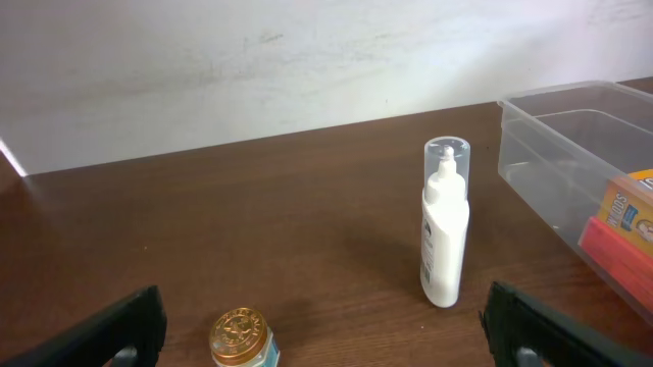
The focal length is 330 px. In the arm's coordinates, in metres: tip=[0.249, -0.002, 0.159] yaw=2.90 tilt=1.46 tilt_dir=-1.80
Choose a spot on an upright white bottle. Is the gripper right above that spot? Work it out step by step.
Upright white bottle: pixel (446, 224)
Spot straight below the gripper: below the picture
Offset right in the picture ≈ 0.073 m
Offset up in the picture ≈ 0.114 m
Picture right, in the arm's axes = (cos(yaw), sin(yaw)) = (cos(2.90), sin(2.90)) = (-0.971, 0.239)
Picture up, in the arm's axes = (-sin(yaw), cos(yaw)) = (-0.239, -0.971)
Move = offset right × picture right + offset up × picture up = 0.073 × (-0.971, 0.239) + 0.114 × (-0.239, -0.971) = (-0.098, -0.093) m
New position = tip + move = (0.249, -0.002) + (-0.098, -0.093) = (0.151, -0.095) m
Length of the move = √((-0.098)² + (-0.093)²) = 0.135 m
Lined up (within 0.02 m)? 0.135 ≥ 0.02, so no
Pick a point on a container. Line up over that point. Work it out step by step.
Container: pixel (571, 122)
Spot straight below the gripper: below the picture
Offset right in the picture ≈ 0.288 m
Offset up in the picture ≈ 0.318 m
Picture right, in the arm's axes = (cos(yaw), sin(yaw)) = (cos(2.90), sin(2.90)) = (-0.971, 0.239)
Picture up, in the arm's axes = (-sin(yaw), cos(yaw)) = (-0.239, -0.971)
Move = offset right × picture right + offset up × picture up = 0.288 × (-0.971, 0.239) + 0.318 × (-0.239, -0.971) = (-0.356, -0.240) m
New position = tip + move = (0.249, -0.002) + (-0.356, -0.240) = (-0.107, -0.242) m
Length of the move = √((-0.356)² + (-0.240)²) = 0.429 m
Lined up already (within 0.02 m)? 0.429 ≥ 0.02, so no
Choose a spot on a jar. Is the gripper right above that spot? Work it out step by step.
Jar: pixel (243, 339)
Spot straight below the gripper: below the picture
Offset right in the picture ≈ -0.070 m
Offset up in the picture ≈ 0.067 m
Picture right, in the arm's axes = (cos(yaw), sin(yaw)) = (cos(2.90), sin(2.90)) = (-0.971, 0.239)
Picture up, in the arm's axes = (-sin(yaw), cos(yaw)) = (-0.239, -0.971)
Move = offset right × picture right + offset up × picture up = -0.070 × (-0.971, 0.239) + 0.067 × (-0.239, -0.971) = (0.052, -0.082) m
New position = tip + move = (0.249, -0.002) + (0.052, -0.082) = (0.301, -0.084) m
Length of the move = √(0.052² + (-0.082)²) = 0.097 m
Lined up (within 0.02 m)? 0.097 ≥ 0.02, so no
